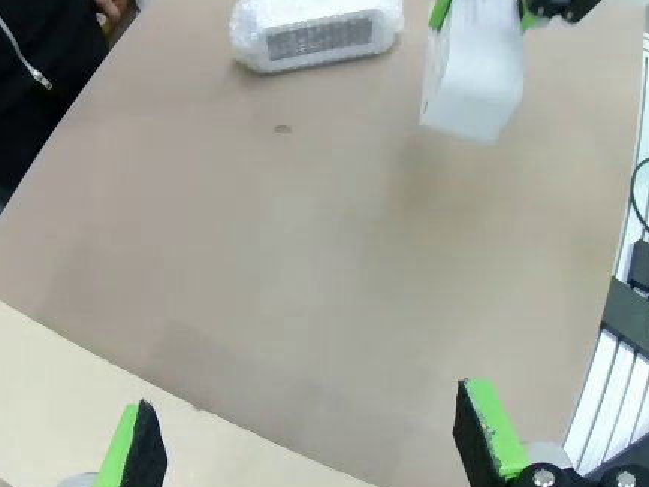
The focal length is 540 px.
Prompt: Please estimate how far the bare smooth white rounded-rectangle clock at 473,50 lies from the surface at 6,378. A rough figure will do. Don't use digits.
Response: Thirty-nine centimetres

Prompt: What's the depth of the surface at 6,378 in this frame? A rough figure will do. Don't use digits.
Response: Thirty-four centimetres

Prompt: Please report the distance between the lens and the surface at 580,442. A rough figure will do. Don't use digits.
Response: Fifty-six centimetres

